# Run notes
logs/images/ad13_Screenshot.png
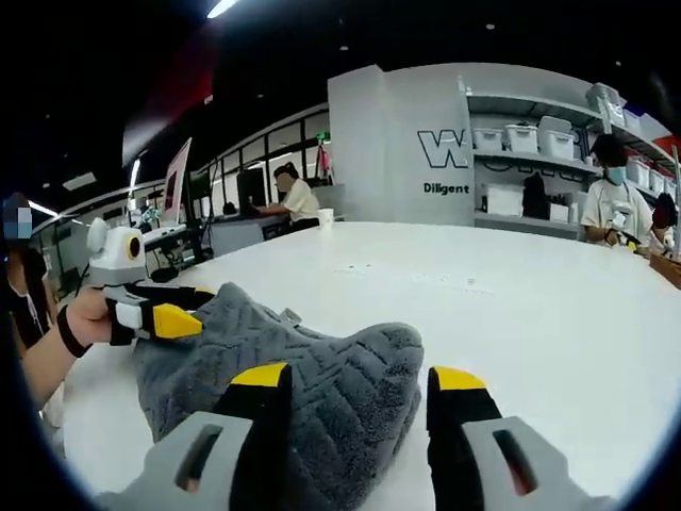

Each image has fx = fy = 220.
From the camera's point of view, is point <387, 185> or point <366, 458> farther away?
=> Point <387, 185>.
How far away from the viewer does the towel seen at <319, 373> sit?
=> About 12.0cm.
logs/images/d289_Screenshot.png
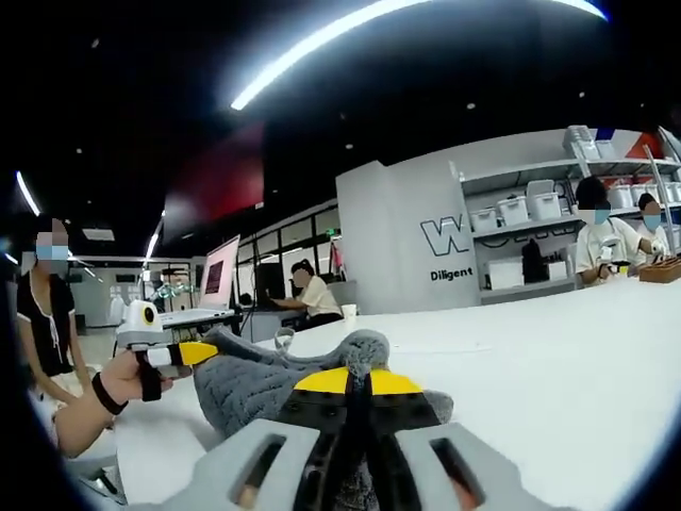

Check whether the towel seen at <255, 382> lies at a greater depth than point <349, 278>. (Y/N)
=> N.
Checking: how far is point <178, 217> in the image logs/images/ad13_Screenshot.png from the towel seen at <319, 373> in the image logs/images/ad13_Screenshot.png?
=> About 56.9cm.
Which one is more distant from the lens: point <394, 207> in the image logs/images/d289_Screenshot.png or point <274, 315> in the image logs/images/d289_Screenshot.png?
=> Point <394, 207> in the image logs/images/d289_Screenshot.png.
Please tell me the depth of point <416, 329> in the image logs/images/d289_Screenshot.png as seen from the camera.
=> About 72.1cm.
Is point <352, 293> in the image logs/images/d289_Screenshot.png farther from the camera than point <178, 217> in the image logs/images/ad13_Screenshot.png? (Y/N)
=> Y.
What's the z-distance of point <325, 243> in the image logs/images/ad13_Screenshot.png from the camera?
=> About 68.9cm.
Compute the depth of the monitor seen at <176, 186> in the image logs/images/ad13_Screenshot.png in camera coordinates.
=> About 46.9cm.
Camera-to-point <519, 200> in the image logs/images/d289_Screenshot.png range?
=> About 156.2cm.
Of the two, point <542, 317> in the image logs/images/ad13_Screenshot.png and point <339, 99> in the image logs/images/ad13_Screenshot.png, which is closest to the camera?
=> Point <542, 317> in the image logs/images/ad13_Screenshot.png.
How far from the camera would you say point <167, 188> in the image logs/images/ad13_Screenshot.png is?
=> About 55.1cm.
